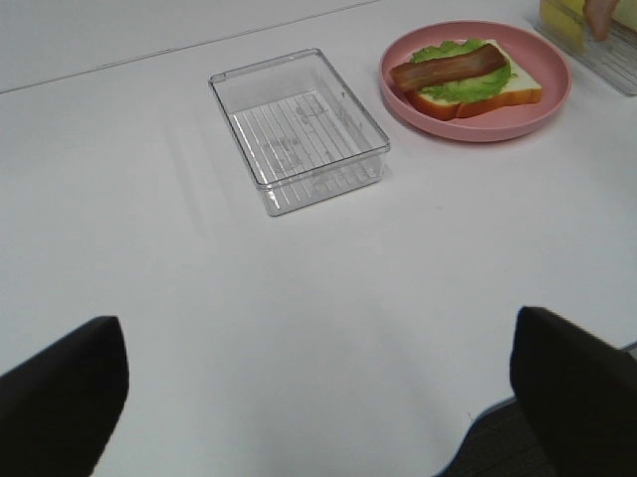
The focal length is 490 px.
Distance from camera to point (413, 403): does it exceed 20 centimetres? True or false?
True

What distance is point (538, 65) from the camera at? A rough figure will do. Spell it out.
Fifty-eight centimetres

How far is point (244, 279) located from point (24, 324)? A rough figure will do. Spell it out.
Eighteen centimetres

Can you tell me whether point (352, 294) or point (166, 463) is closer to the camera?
Point (166, 463)

